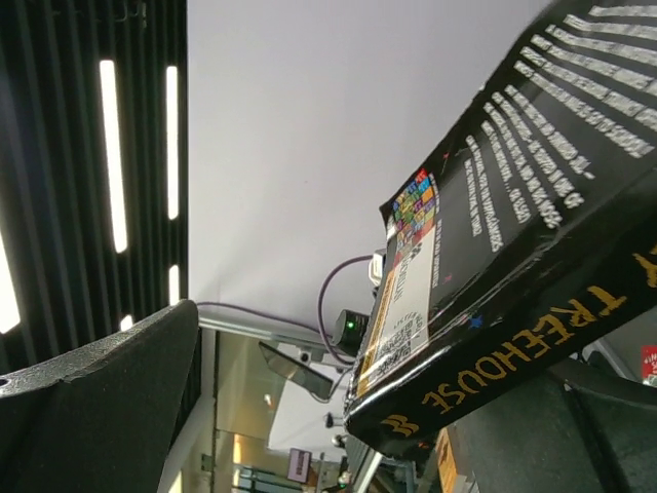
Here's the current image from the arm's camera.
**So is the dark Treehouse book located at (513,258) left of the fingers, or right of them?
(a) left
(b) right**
b

